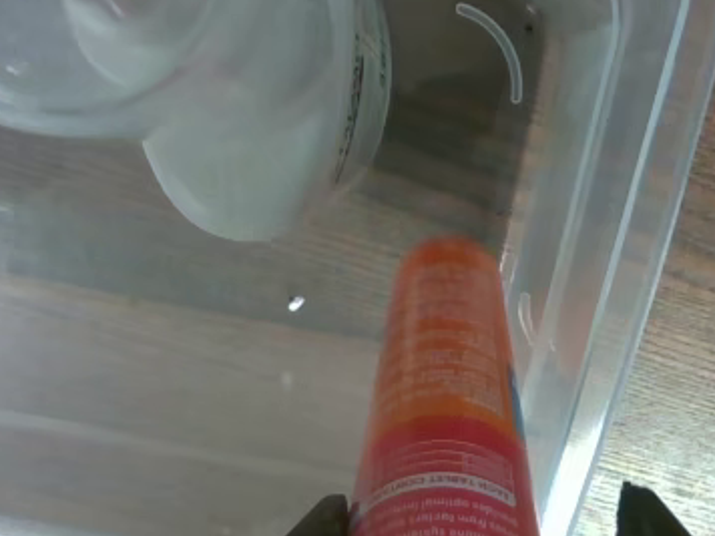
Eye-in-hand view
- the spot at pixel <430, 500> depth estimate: 3.3 inches
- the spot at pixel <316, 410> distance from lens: 8.8 inches
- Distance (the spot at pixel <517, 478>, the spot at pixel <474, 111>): 4.9 inches
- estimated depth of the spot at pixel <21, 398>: 9.4 inches
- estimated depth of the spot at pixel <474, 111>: 7.5 inches
